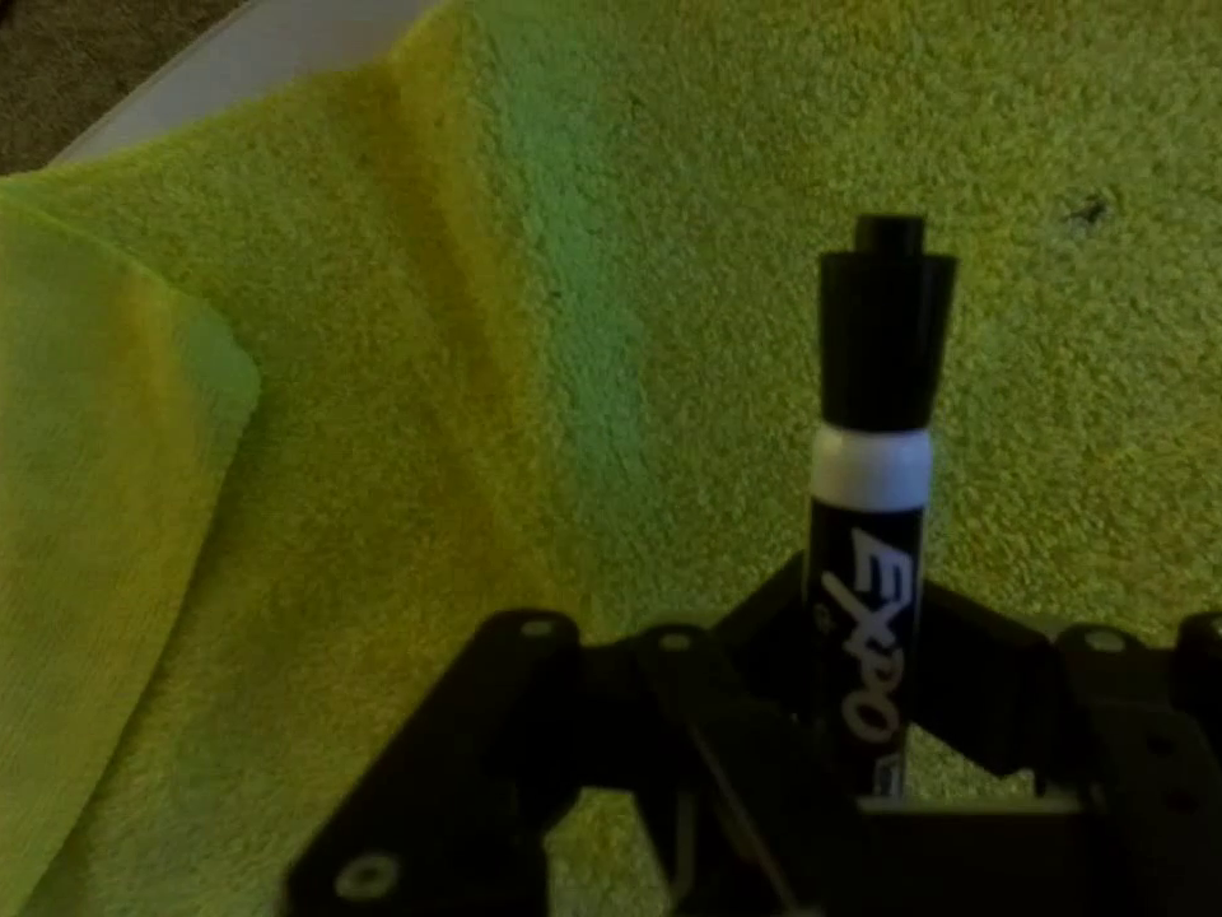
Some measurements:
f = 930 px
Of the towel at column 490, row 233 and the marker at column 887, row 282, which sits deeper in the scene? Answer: the towel
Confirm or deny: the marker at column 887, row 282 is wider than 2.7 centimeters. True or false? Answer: false
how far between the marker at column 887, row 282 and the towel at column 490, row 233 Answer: 4 inches
